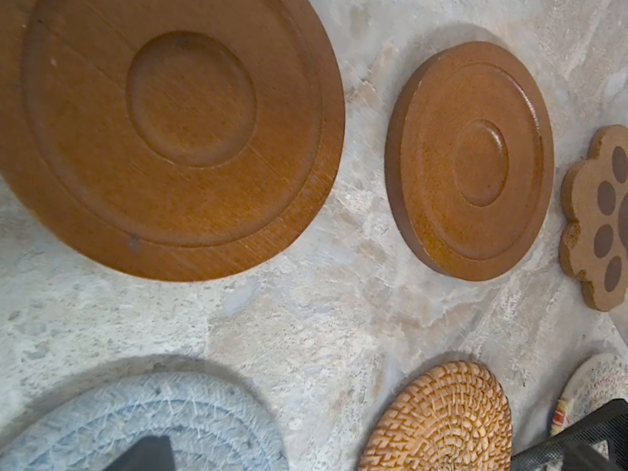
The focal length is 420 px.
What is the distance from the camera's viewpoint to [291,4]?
152 mm

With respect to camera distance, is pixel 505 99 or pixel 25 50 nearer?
pixel 25 50

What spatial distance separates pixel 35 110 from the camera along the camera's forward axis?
0.128 m

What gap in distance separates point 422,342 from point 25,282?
161mm

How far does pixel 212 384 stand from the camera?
0.160 m

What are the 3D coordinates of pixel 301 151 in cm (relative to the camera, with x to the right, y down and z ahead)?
(-0.4, -3.0, 16.1)

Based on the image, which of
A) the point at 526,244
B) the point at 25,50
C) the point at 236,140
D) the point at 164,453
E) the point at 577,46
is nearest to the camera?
the point at 164,453

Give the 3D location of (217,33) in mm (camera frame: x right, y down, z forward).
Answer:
(-31, -63, 145)

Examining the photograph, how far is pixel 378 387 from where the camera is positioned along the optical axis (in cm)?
20.1

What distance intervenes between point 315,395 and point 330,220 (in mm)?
70

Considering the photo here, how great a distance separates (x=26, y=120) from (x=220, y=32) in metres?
0.061

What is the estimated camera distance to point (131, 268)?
14.1 cm

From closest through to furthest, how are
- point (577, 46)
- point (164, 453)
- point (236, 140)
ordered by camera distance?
point (164, 453), point (236, 140), point (577, 46)

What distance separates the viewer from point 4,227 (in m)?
0.136

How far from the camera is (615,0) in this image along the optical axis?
255mm

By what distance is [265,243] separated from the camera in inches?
6.20

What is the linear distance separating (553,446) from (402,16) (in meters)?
0.246

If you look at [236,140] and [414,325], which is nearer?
[236,140]

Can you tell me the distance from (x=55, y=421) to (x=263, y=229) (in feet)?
0.264

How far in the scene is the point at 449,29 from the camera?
0.197 meters

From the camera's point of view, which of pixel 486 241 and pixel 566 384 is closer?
pixel 486 241

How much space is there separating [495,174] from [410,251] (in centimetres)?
6.2

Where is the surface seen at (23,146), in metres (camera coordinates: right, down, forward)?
(-0.078, -0.023, 0.127)
